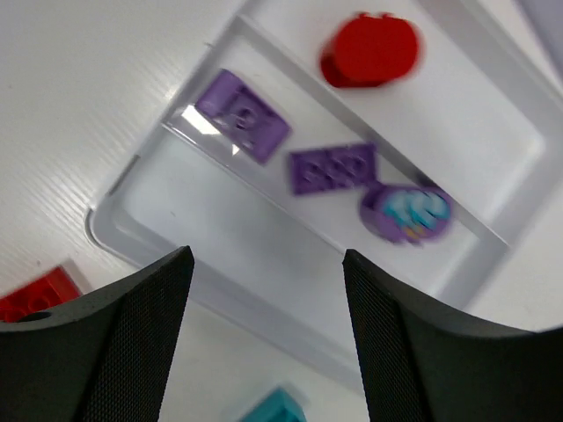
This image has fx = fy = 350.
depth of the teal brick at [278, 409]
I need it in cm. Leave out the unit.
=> 27.2
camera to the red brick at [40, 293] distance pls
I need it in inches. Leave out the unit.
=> 8.7
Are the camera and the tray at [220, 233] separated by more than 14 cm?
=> yes
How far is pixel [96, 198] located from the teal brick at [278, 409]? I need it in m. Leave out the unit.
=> 0.211
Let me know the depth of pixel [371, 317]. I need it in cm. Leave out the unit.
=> 10.6
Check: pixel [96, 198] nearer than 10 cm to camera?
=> no
